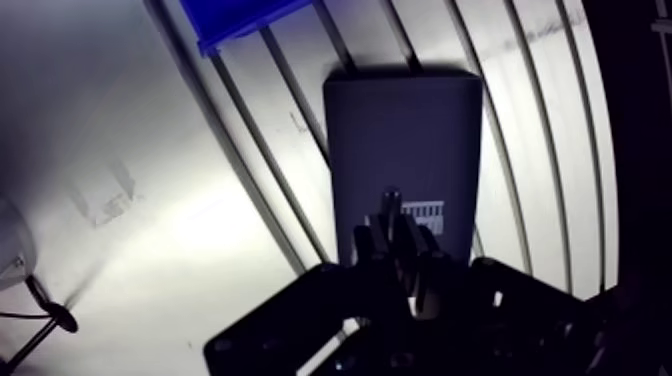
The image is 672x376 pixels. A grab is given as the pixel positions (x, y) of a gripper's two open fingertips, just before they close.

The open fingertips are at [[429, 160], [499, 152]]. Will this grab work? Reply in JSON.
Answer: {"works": true}

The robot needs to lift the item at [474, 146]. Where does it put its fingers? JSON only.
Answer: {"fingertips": [[447, 139], [493, 139]]}

